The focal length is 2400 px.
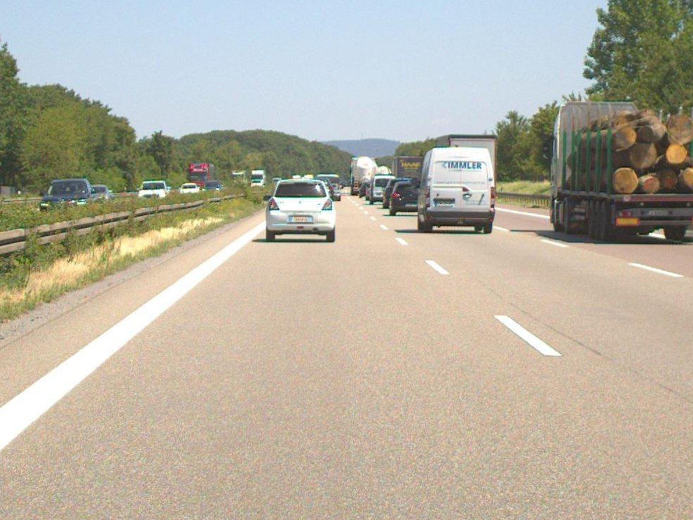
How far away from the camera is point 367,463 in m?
12.9

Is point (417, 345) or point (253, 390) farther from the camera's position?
point (417, 345)

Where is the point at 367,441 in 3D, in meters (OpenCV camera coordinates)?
(0.12, 1.06, 14.17)

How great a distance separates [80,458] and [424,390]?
15.8 ft

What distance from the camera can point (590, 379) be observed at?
18585 millimetres

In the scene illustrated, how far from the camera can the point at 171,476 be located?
40.4 feet

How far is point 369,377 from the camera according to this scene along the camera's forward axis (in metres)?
18.6

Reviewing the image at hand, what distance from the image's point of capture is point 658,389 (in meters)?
17.7

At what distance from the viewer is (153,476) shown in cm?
1234

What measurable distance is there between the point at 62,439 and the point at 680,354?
8689 mm

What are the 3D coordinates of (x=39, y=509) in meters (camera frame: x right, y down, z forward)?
(-1.41, 1.14, 11.07)

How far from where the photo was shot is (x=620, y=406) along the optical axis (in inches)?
646

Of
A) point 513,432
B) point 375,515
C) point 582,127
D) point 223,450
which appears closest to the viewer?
point 375,515

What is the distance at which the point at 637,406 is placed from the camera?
16.5m

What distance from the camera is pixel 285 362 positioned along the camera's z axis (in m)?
19.9

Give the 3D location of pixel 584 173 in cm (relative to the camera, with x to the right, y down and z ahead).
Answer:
(709, -255, 7159)

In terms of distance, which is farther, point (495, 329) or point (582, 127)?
point (582, 127)

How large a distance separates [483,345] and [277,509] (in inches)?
434

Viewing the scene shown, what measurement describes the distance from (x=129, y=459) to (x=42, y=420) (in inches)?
90.4

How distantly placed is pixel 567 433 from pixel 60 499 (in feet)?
13.7

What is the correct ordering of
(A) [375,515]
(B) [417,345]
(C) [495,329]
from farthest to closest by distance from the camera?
(C) [495,329] > (B) [417,345] > (A) [375,515]

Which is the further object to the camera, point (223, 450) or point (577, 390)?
point (577, 390)

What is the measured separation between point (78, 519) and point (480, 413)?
17.7 feet
